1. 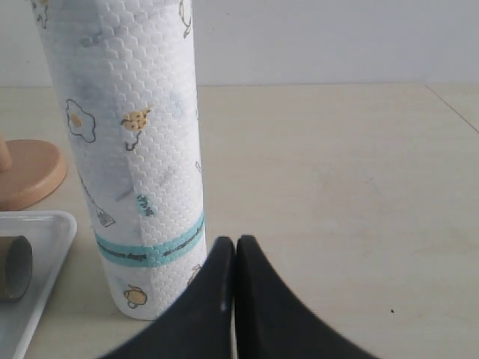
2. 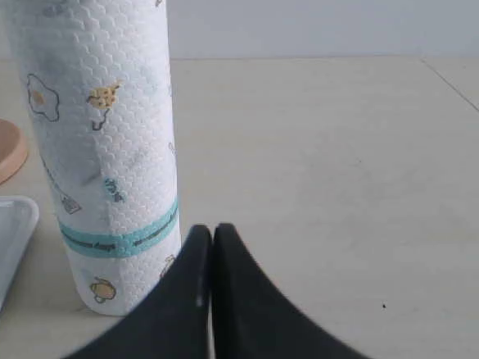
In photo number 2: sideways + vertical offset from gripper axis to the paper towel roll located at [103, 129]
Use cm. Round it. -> Roughly 6 cm left and 1 cm up.
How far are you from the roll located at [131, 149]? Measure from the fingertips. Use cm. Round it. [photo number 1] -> Around 11 cm, I'd say.
